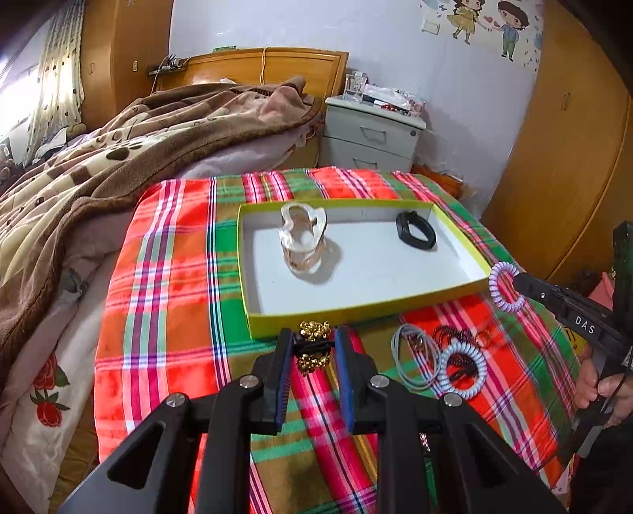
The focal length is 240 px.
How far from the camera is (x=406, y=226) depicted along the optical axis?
29.7 cm

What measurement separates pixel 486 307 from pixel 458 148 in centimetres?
127.6

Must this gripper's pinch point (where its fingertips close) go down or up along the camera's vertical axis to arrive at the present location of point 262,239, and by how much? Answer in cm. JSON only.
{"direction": "up", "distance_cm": 7.2}

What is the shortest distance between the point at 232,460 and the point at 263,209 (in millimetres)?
260

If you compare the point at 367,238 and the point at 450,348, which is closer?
the point at 450,348

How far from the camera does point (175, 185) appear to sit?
31.9cm

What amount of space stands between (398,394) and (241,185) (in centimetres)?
35.3

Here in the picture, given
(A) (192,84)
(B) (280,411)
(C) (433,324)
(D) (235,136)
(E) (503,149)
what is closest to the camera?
(B) (280,411)

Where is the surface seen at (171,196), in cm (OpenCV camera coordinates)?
(-21.1, -11.2, 30.7)

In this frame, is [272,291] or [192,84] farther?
[192,84]

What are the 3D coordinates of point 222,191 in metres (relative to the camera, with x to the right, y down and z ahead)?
(-0.131, -0.115, 0.321)

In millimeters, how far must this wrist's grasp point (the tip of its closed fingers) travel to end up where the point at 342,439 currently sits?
87

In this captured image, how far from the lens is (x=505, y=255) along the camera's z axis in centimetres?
32.8

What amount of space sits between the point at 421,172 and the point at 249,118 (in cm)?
86.4

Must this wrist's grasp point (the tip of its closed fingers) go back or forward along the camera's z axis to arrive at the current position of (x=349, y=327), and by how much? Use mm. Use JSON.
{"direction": "forward", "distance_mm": 75}

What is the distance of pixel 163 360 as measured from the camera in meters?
0.158

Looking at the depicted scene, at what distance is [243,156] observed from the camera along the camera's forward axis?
0.546 metres

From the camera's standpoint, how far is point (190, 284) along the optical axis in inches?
8.43

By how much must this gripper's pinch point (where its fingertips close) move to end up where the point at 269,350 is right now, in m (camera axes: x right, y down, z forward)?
(-0.034, 0.027, 0.051)

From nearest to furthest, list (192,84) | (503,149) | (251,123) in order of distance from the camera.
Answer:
(251,123) < (503,149) < (192,84)

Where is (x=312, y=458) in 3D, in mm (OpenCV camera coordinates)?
(0, 127, 130)

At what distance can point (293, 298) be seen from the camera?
8.67 inches

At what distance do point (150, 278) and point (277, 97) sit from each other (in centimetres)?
85.5

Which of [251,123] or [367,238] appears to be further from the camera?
[251,123]

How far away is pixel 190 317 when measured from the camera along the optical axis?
0.625 ft

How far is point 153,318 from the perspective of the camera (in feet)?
0.597

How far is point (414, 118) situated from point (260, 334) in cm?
99.5
